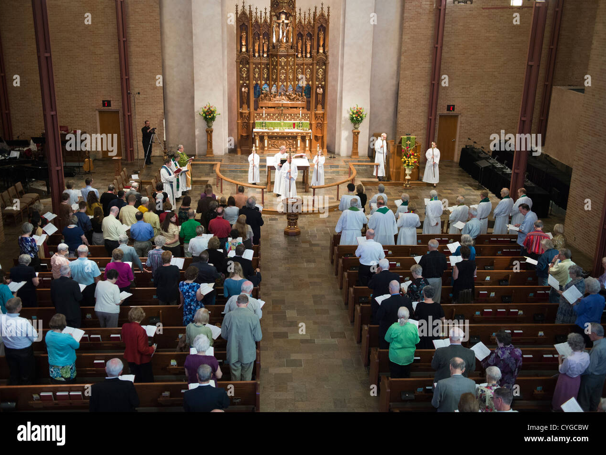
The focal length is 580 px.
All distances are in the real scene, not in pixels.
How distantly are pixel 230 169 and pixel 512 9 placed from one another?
458 inches

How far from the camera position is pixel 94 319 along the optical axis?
8.83m

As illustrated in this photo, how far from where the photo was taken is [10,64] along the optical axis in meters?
20.4

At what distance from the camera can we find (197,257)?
937 centimetres

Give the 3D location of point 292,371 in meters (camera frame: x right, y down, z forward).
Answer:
(-0.17, 2.19, 8.89)

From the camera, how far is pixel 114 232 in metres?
10.6

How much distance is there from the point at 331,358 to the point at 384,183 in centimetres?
1097

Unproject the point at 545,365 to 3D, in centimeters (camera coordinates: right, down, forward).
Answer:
(336, 190, 806)

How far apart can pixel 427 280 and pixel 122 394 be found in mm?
5148

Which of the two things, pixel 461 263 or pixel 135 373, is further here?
pixel 461 263

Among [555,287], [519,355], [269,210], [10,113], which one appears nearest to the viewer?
[519,355]

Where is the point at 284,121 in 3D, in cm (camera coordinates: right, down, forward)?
(-68, -400, 2197)

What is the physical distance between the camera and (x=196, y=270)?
7886 millimetres

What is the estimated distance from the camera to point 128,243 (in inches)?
528

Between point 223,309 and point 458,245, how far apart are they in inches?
170

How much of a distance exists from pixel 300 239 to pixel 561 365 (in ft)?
27.1

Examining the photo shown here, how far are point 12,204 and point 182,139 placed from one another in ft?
24.8

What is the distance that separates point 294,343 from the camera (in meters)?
9.72

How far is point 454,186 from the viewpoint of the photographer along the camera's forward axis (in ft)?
64.2

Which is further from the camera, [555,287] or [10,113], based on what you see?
[10,113]

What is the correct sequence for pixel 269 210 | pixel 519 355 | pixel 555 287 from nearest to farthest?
pixel 519 355
pixel 555 287
pixel 269 210

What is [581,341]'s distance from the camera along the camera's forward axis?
679 centimetres

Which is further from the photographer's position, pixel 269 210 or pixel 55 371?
pixel 269 210
